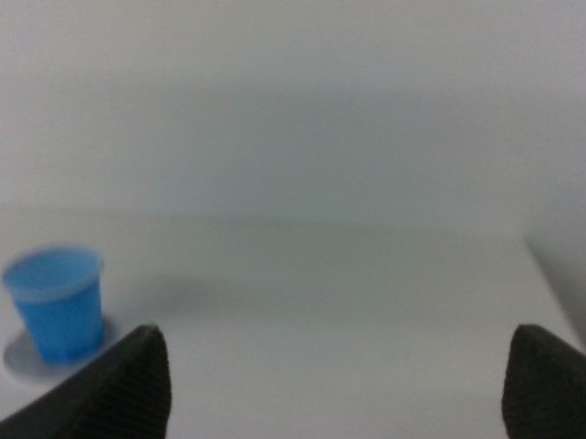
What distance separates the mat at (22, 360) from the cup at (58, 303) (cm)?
Close to 7.9 cm.
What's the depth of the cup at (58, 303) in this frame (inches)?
It's about 15.9 in away.
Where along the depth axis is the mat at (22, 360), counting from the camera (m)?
0.443 m or so.
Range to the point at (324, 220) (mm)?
Around 667 mm.
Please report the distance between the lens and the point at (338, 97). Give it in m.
It's about 0.595 m away.
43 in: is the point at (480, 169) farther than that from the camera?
no
